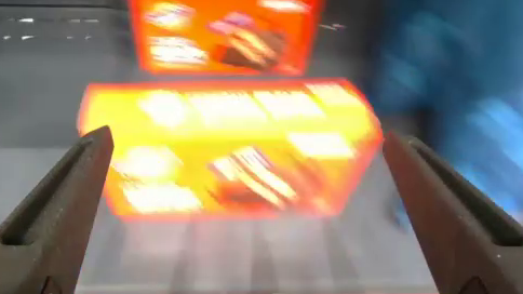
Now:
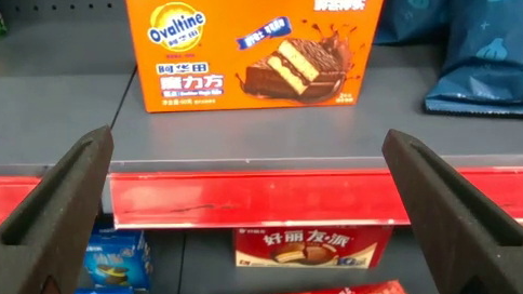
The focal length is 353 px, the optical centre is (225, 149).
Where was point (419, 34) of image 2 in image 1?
[400, 106]
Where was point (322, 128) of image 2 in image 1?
[296, 243]
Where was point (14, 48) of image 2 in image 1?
out of view
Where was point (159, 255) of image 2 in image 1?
hidden
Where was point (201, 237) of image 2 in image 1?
hidden
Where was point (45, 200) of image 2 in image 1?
on the gripper
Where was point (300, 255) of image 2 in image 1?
hidden
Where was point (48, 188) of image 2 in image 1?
on the gripper
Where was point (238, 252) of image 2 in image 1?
hidden
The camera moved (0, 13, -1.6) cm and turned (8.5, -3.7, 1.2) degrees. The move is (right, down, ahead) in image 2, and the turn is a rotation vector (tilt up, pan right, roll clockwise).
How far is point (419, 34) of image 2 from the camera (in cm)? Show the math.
In image 1: (400, 106)
Lens distortion: small
With the camera's turn undone = (400, 106) rotated by (-8.5, 3.7, -1.2) degrees = (427, 154)
Parallax in y = 154 - 34 = 120 px
Pixels from centre = 154 - 149 = 5 px
Depth = (focal length * move down - pixels from centre * move ahead) / parallax = (353 * 13 - 5 * (-1.6)) / 120 = (4589 - (-8)) / 120 = 4597 / 120 = 38.3 cm
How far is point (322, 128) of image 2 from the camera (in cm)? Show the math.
In image 1: (296, 243)
Lens distortion: small
With the camera's turn undone = (296, 243) rotated by (-8.5, 3.7, -1.2) degrees = (327, 302)
Parallax in y = 302 - 128 = 174 px
Pixels from centre = 302 - 149 = 153 px
Depth = (focal length * move down - pixels from centre * move ahead) / parallax = (353 * 13 - 153 * (-1.6)) / 174 = (4589 - (-244.8)) / 174 = 4833.8 / 174 = 27.8 cm
